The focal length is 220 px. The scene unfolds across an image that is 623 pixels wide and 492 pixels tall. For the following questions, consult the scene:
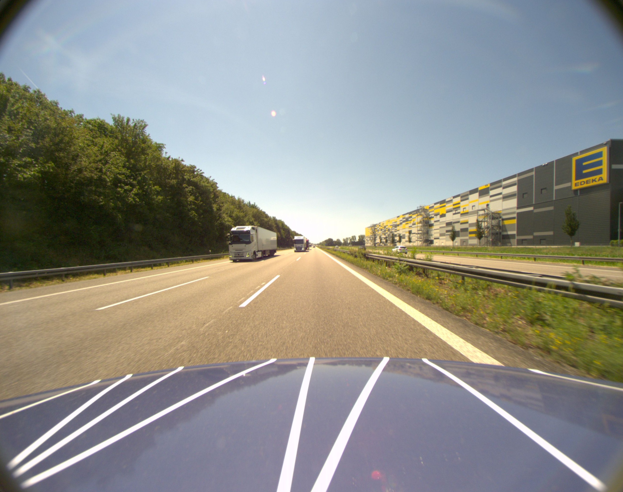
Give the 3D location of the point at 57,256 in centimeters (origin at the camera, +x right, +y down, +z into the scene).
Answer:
(-1677, 53, 1436)

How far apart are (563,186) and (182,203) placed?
104m

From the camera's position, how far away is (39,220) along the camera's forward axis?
14.0 meters

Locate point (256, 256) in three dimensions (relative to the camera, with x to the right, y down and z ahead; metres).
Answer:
(-6.45, 0.97, 25.22)

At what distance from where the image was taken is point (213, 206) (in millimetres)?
36219

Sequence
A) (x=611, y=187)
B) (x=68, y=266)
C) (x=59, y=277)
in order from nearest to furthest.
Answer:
(x=59, y=277), (x=68, y=266), (x=611, y=187)

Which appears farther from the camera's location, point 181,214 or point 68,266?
point 181,214

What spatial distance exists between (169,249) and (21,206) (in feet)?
44.5

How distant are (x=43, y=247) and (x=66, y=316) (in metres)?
13.6

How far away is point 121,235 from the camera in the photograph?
821 inches

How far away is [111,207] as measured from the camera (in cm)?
1814

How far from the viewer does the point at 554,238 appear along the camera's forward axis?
71.0 meters

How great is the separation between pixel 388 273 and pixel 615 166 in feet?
300

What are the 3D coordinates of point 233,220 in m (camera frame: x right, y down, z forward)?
(-18.37, -6.53, 50.83)

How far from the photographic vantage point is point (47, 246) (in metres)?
14.1

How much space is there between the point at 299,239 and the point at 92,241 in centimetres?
4014

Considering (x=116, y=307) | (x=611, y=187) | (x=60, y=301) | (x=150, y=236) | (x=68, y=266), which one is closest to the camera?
(x=116, y=307)

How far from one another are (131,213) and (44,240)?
6866mm

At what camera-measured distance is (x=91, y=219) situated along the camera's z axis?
17992mm

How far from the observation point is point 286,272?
13616mm

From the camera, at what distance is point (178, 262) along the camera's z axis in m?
23.8

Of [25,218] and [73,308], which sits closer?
[73,308]
